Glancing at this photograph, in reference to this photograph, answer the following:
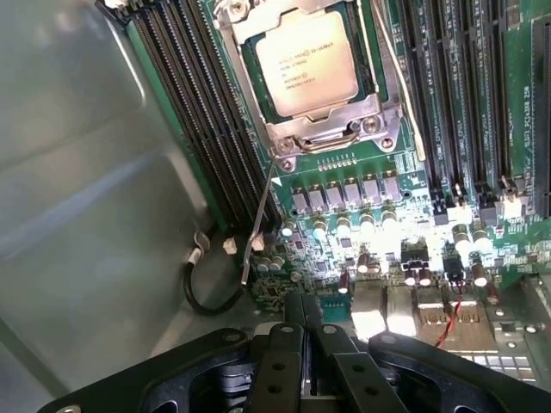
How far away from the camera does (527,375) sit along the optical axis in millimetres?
168

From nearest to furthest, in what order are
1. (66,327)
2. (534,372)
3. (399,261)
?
(66,327), (534,372), (399,261)

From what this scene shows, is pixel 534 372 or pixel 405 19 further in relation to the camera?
pixel 534 372

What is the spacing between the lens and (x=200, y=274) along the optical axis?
21.8 centimetres

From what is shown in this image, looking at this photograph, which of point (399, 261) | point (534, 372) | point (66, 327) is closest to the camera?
point (66, 327)

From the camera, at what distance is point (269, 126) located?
18.1cm

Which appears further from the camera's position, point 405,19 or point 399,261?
point 399,261

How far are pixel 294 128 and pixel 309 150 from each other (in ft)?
0.052

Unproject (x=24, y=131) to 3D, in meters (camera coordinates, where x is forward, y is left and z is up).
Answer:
(0.131, 0.098, 0.031)

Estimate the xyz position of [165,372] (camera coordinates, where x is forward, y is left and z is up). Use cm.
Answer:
(8.4, 2.7, -4.1)

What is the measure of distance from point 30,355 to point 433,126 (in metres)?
0.193

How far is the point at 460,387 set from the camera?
0.269 feet

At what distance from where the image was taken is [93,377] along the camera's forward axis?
5.60 inches

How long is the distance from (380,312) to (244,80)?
0.153 metres

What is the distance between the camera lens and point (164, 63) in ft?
0.603

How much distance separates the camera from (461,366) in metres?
0.087

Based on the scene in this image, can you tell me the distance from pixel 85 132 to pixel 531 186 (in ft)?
0.713

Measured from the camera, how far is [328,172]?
19.4 centimetres

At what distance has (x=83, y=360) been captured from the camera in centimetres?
14.0

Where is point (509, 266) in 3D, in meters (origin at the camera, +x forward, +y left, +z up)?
(0.194, -0.135, -0.032)

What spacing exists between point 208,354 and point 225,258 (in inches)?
5.92

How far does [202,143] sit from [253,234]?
0.208ft

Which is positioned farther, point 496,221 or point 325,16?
point 496,221
